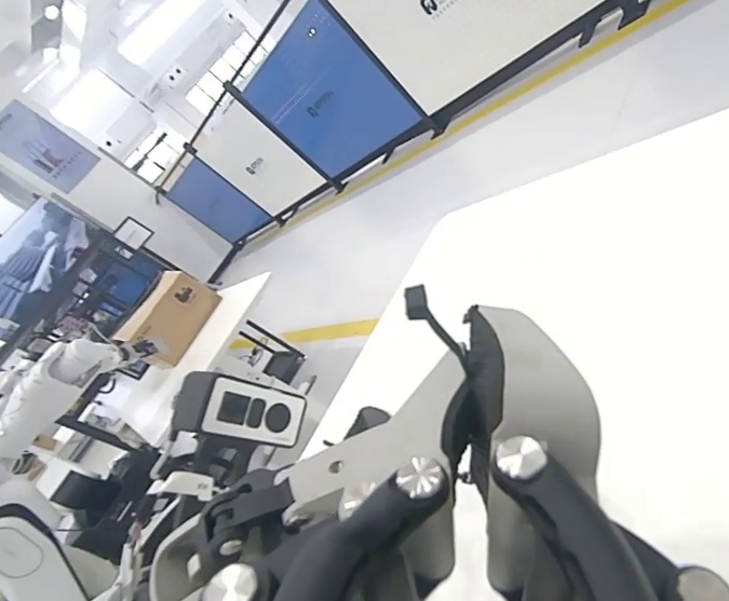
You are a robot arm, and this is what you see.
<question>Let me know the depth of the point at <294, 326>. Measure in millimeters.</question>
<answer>About 3245 millimeters</answer>
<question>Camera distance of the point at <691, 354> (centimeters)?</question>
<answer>About 27.5 centimeters</answer>
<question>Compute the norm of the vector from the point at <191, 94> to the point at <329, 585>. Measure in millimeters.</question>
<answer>About 5979 millimeters</answer>
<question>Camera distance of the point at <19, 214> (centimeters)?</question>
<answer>About 494.6 centimeters</answer>
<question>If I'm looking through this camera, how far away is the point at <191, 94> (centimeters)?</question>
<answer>About 550.7 centimeters</answer>
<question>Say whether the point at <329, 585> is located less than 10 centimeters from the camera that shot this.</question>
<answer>Yes</answer>
